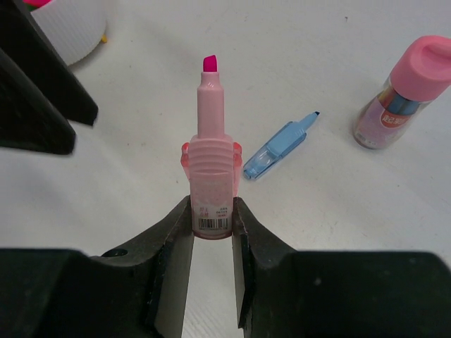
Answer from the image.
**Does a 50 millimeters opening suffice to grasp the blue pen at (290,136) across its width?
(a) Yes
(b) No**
(a) Yes

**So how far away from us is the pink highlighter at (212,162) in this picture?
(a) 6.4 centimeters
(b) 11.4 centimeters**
(b) 11.4 centimeters

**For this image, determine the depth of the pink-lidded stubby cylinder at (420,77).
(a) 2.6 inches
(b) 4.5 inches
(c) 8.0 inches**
(c) 8.0 inches

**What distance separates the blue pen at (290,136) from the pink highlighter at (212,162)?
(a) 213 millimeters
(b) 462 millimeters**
(a) 213 millimeters

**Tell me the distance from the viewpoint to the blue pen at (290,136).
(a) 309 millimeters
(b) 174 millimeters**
(a) 309 millimeters

